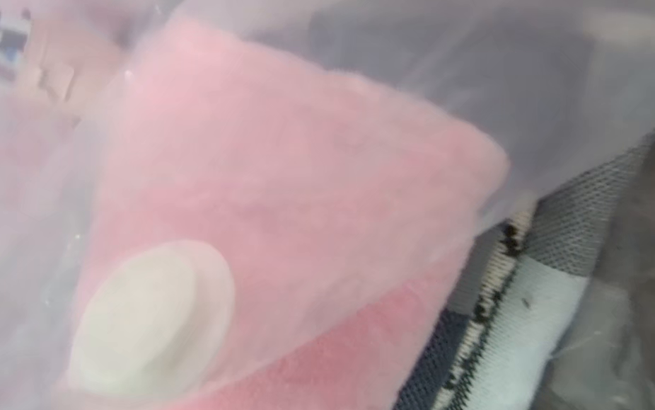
Distance of pixel x=71, y=28 from the lens, in cm? Round it. Digits only.
49
Please tell me the depth of pixel x=629, y=266 as seen from the camera. (in cm) Round it. Digits only.
20
What distance separates pixel x=562, y=352 from the camera, in cm? Round it. Digits only.
20
11 centimeters — is pixel x=532, y=341 closer than that to the camera?
No
Now determine: pixel x=624, y=355 or pixel x=6, y=128, which is farther from the camera?
pixel x=6, y=128
